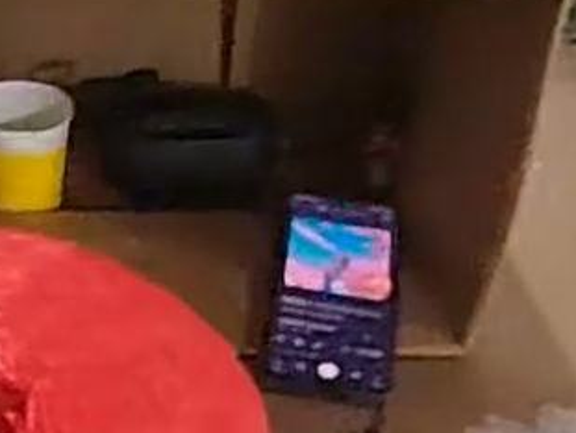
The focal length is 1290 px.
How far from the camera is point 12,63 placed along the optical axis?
92.7cm

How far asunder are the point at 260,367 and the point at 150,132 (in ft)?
0.589

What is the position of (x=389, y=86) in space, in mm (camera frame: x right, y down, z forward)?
(72, -93, 922)

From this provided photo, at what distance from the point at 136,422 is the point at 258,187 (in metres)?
0.349

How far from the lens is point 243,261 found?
81.5 cm

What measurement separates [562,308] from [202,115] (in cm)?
28.4

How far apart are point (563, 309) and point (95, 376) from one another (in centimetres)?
46.4

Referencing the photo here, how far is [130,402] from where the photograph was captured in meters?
0.519

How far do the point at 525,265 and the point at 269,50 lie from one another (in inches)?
9.86

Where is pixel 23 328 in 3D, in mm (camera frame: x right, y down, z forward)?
(-116, 49, 559)

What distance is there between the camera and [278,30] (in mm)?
986

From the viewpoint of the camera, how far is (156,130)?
83.0cm

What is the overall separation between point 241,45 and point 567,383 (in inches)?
14.60

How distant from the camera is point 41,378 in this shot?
533 millimetres

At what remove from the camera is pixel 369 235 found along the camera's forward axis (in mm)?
842

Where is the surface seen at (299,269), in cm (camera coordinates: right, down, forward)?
(0.7, 3.3, 81.8)

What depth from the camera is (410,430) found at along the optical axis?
0.794 m

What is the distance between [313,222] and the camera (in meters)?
0.845
